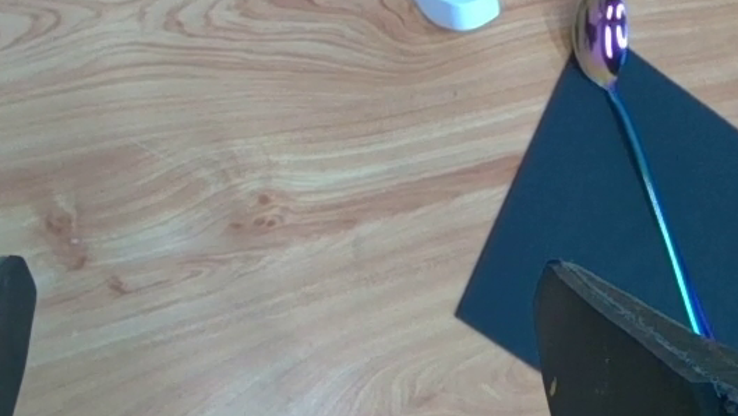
1. how far the surface at <586, 126> from the surface at <197, 233>
Use centimeters.
22.9 cm.
2. Guess how far the surface at <193, 123> is from the lens. Use centimeters.
41.0 cm.
3. Find the distance between the surface at <480, 106> and the camera. Use centimeters.
48.0 cm.
4. Roughly how far is the surface at <321, 6> from the surface at <480, 106> in the actual scene (centimeters)?
9.9 cm.
